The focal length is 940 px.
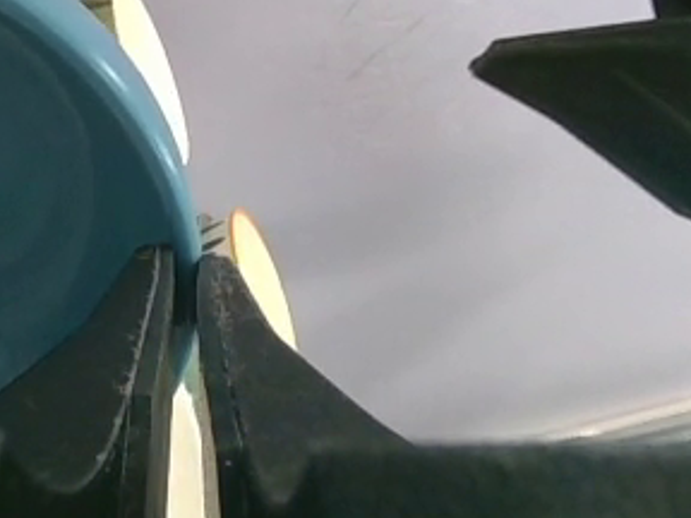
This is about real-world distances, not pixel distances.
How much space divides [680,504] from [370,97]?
0.671 m

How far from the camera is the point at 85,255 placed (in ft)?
0.521

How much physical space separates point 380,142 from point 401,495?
69.3 centimetres

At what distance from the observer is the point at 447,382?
883 mm

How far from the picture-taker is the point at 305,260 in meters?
0.780

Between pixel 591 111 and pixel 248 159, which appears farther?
pixel 248 159

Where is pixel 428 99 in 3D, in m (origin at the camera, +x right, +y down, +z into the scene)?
(0.060, -0.118, 0.704)

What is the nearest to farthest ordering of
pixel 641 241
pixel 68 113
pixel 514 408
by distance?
pixel 68 113 < pixel 641 241 < pixel 514 408

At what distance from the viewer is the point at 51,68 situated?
0.140 m

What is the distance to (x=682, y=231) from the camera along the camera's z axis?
0.814 meters

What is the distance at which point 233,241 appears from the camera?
0.560m

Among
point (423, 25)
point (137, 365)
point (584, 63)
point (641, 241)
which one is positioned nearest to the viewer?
point (137, 365)

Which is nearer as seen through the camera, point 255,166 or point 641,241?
point 255,166

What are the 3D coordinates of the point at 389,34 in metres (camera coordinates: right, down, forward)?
(0.031, -0.159, 0.667)

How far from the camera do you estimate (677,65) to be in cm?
26.4

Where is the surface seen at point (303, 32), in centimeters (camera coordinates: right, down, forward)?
(-2.9, -16.0, 65.6)

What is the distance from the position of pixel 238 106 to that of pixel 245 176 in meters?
0.061

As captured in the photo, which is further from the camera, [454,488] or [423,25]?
[423,25]

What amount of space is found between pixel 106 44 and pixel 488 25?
0.585 metres

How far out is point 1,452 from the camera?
0.034 meters

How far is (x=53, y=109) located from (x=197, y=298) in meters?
0.049

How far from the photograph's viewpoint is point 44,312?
0.164m

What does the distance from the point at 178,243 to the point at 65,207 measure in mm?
32
